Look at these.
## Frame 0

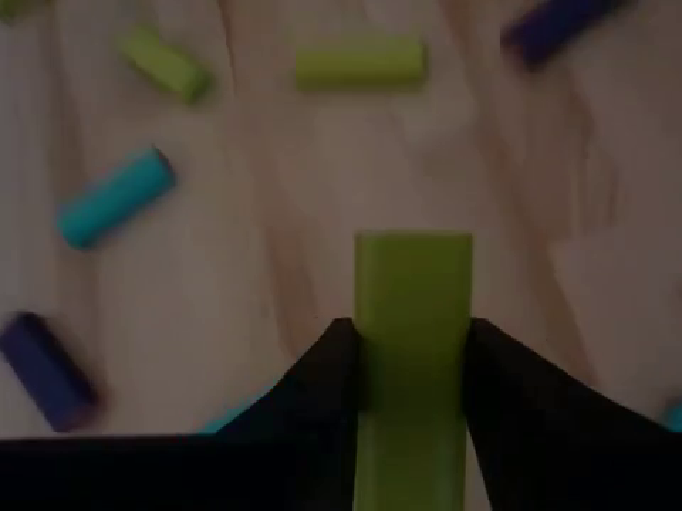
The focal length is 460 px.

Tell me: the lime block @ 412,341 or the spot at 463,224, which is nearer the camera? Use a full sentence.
The nearer to the camera, of the lime block @ 412,341 and the spot at 463,224, is the lime block @ 412,341.
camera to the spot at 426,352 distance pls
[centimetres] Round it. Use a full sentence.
The spot at 426,352 lies at roughly 9 cm from the camera.
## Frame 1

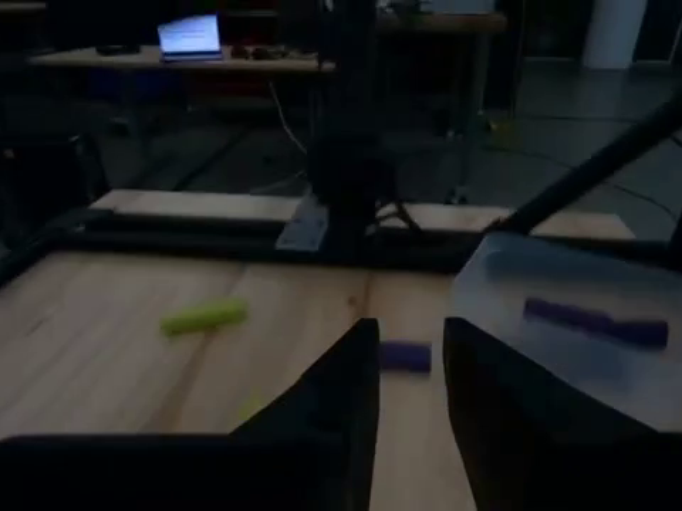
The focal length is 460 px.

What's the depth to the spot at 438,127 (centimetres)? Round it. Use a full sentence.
From the viewpoint of this photo, the spot at 438,127 is 287 cm away.
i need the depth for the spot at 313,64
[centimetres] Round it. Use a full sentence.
Relative to the camera, the spot at 313,64 sits at a depth of 233 cm.
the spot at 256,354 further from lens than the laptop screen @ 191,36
no
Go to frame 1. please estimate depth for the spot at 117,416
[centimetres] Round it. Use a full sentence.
Along the camera's viewing axis, the spot at 117,416 is 35 cm out.
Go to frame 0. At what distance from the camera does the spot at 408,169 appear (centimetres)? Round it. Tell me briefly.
The spot at 408,169 sits 25 cm from the camera.
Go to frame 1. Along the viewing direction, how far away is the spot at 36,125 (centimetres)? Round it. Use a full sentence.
The spot at 36,125 lies at roughly 286 cm from the camera.
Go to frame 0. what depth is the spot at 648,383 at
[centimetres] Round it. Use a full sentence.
The picture puts the spot at 648,383 at a depth of 20 cm.
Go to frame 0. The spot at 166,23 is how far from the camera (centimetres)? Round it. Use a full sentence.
Looking through the camera, the spot at 166,23 is about 33 cm away.
